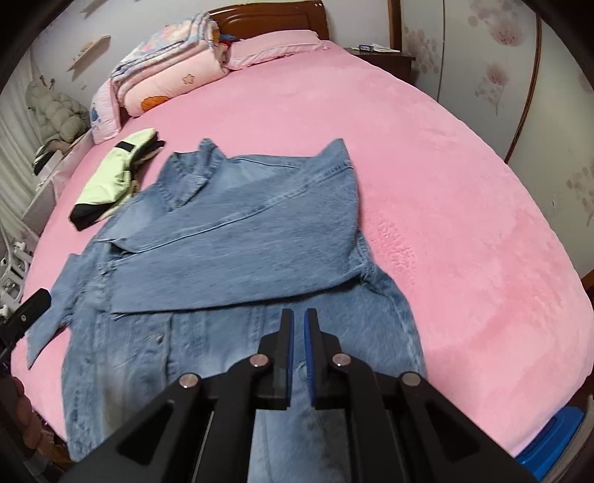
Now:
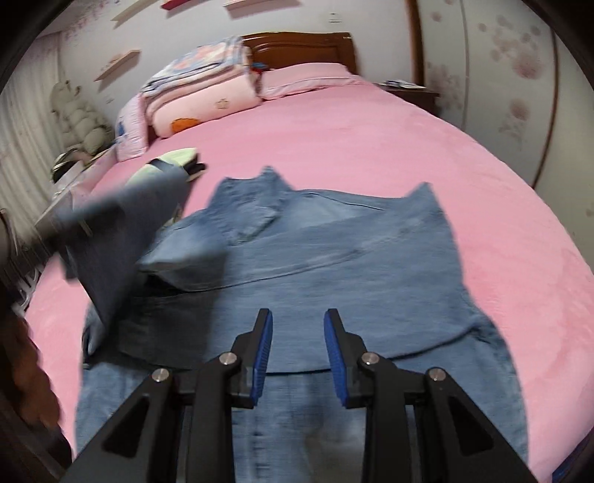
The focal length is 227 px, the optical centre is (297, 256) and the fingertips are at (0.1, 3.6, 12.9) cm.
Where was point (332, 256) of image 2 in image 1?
[242, 213]
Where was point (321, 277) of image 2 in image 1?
[230, 231]
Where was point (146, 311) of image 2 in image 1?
[106, 273]
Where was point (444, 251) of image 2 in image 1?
[338, 203]
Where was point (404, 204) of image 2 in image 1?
[314, 161]
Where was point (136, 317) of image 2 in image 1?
[99, 279]
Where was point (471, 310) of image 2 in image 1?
[359, 260]
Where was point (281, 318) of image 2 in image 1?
[195, 266]
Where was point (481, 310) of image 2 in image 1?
[372, 261]
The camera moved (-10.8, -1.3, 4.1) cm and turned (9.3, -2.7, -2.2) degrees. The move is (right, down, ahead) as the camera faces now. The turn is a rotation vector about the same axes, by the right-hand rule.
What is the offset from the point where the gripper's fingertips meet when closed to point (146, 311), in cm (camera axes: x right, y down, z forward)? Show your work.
Same point in image 1: (106, 273)
Lens distortion: too large to triangulate
Estimated depth ≈ 25.1 cm
Right of the camera ≈ -20.6 cm
Down from the camera ≈ 7.6 cm
Offset = (right, down, depth) - fingertips = (-20.6, 7.6, 25.1) - (0.1, 3.6, 12.9) = (-20.7, 4.0, 12.2) cm
Would the fingertips close on that exact spot? no
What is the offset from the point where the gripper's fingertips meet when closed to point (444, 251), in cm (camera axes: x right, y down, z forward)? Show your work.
Same point in image 1: (338, 203)
Lens distortion: too large to triangulate
Estimated depth ≈ 23.0 cm
Right of the camera ≈ 17.5 cm
Down from the camera ≈ -0.5 cm
Offset = (right, down, depth) - fingertips = (17.5, -0.5, 23.0) - (0.1, 3.6, 12.9) = (17.4, -4.1, 10.1) cm
Would the fingertips close on that exact spot? no
